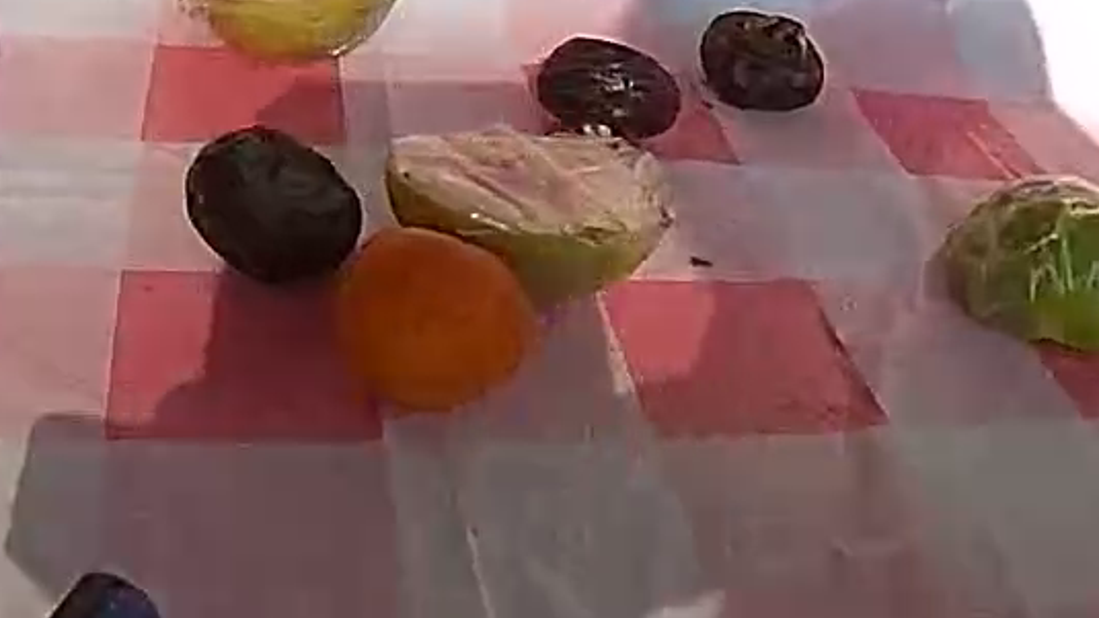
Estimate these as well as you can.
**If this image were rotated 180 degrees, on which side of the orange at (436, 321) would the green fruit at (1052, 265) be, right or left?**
Left

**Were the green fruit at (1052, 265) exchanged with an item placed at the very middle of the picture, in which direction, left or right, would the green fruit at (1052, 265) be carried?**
Left

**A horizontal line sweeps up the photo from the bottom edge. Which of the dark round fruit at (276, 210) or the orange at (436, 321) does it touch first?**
The orange

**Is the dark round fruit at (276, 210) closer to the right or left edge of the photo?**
Left

